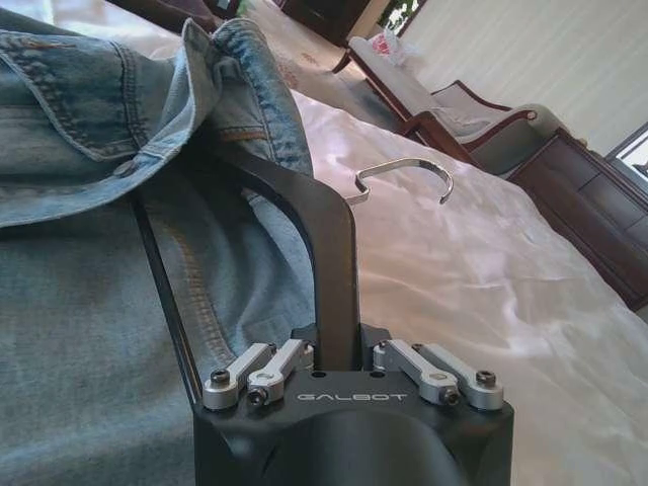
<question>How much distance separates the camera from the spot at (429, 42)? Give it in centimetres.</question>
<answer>384.2 centimetres.</answer>
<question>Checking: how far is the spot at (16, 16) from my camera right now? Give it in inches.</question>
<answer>10.4 inches.</answer>
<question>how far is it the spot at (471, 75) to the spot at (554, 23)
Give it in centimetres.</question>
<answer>69.8 centimetres.</answer>
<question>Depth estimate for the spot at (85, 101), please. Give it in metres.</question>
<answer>0.270 metres.</answer>
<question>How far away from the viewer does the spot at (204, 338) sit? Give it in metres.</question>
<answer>0.269 metres.</answer>
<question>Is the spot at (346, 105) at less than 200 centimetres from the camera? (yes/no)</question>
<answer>No.</answer>
